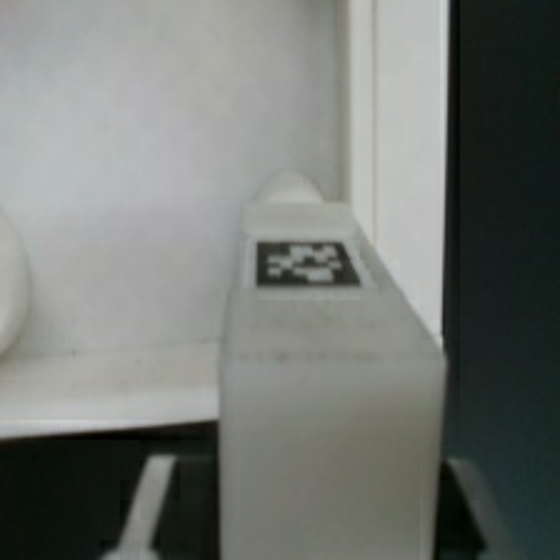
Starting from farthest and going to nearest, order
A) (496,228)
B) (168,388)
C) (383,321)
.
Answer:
1. (496,228)
2. (168,388)
3. (383,321)

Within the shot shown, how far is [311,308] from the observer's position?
0.219ft

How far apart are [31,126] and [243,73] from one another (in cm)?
7.7

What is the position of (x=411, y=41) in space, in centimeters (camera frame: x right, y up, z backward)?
(3.7, 3.8, -11.4)

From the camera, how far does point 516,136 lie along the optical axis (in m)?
0.146

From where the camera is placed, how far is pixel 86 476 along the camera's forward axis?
16.6 cm

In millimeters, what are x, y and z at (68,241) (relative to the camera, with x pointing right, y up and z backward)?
(-81, 7, -148)

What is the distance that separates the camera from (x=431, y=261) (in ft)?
0.406

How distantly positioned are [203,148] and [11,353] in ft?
0.288

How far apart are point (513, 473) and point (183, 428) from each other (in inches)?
5.46

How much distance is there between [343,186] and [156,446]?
0.319ft

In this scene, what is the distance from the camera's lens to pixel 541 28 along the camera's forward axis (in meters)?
0.141

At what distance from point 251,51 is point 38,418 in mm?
100

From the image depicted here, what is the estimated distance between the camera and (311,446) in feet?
0.184

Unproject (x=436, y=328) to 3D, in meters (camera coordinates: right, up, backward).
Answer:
(0.049, -0.010, -0.127)

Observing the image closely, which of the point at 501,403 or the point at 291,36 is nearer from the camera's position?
the point at 291,36

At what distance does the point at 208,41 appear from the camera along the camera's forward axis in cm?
13.9

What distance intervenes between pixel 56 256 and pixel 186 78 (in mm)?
63

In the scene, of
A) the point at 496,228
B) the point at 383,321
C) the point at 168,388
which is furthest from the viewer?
the point at 496,228

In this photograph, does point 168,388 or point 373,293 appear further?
point 168,388

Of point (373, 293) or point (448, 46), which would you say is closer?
point (373, 293)

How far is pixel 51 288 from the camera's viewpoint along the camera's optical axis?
0.151 m

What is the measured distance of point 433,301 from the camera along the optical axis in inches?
4.95
